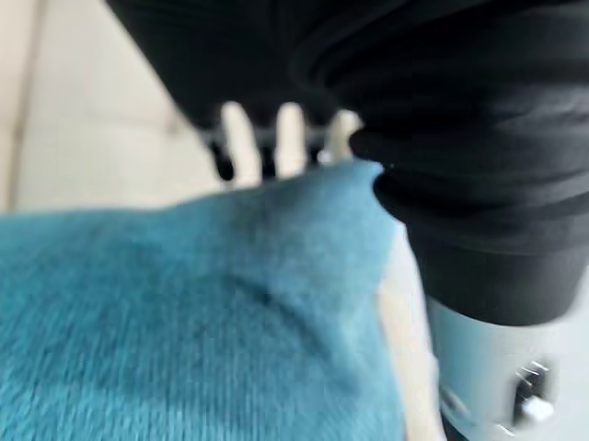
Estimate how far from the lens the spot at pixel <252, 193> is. 11.5 cm
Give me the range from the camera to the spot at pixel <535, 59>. 4.6 cm
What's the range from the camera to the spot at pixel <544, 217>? 6.5 cm
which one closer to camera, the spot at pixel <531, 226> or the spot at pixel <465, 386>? The spot at pixel <531, 226>
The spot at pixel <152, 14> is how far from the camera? 7.4 cm
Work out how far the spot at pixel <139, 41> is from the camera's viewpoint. 8.3 cm
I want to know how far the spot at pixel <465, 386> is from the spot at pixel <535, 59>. 13.1 cm
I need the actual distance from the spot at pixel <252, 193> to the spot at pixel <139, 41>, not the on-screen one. 5.7 cm
